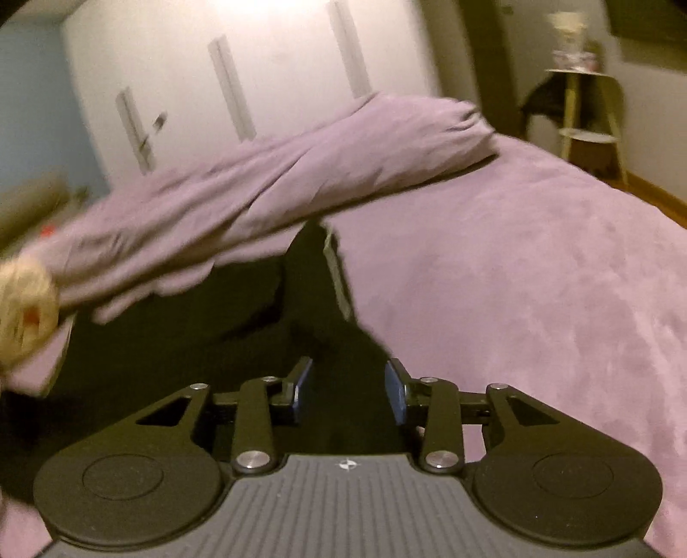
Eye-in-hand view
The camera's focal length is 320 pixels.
[request] Is the white wardrobe doors @ (215, 86) less than 1100 millimeters from the camera?
[reply] no
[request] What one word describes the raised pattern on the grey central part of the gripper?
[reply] Ridged
[request] how far away is the surface at (547, 344) from the camera in this shot
[reply] approximately 215 millimeters
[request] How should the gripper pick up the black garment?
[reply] Pinch a raised fold gently.
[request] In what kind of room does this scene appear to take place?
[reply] The scene appears to take place in a bedroom.
